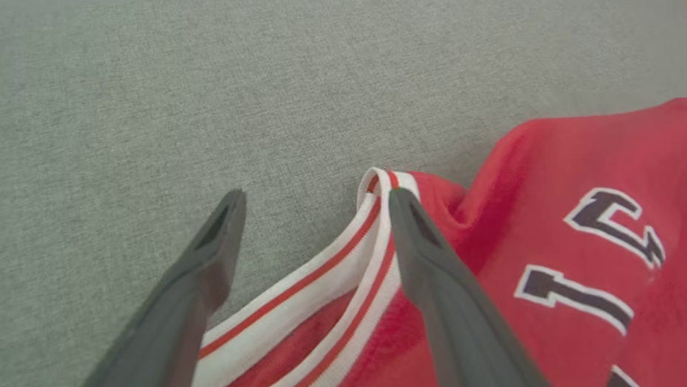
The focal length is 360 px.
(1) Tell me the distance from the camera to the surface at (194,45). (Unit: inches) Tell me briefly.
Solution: About 8.1in.
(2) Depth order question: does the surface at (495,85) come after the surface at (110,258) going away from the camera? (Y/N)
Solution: Y
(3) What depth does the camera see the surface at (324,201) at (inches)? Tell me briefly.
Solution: Roughly 7.0in.
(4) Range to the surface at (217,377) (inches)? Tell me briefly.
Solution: About 5.2in from the camera.
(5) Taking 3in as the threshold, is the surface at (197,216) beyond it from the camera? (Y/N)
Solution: Y
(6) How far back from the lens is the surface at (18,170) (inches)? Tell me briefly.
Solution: It's roughly 5.7in from the lens.
